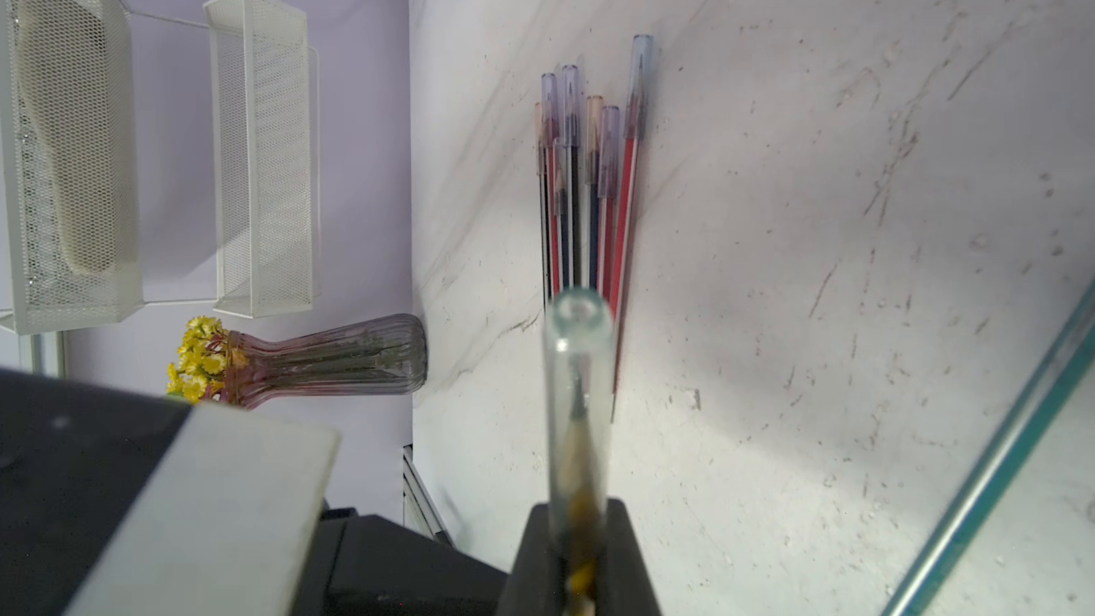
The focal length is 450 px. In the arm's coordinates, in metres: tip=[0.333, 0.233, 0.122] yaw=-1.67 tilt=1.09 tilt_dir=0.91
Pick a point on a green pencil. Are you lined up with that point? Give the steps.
Green pencil: pixel (1033, 411)
Going straight down, the gripper lands at: (846, 438)
Error right in the picture ≈ 0.046 m
Error up in the picture ≈ 0.020 m
Picture right, in the arm's axes = (cos(yaw), sin(yaw)) = (cos(-1.67), sin(-1.67)) = (-0.099, -0.995)
Picture up, in the arm's axes = (-sin(yaw), cos(yaw)) = (0.995, -0.099)
Move = error right × picture right + error up × picture up = 0.046 × (-0.099, -0.995) + 0.020 × (0.995, -0.099) = (0.015, -0.048) m
Goal = tip + move = (0.333, 0.233) + (0.015, -0.048) = (0.348, 0.185) m
Length of the move = √(0.015² + (-0.048)²) = 0.050 m
Lined up (within 0.02 m)? 0.050 ≥ 0.02, so no
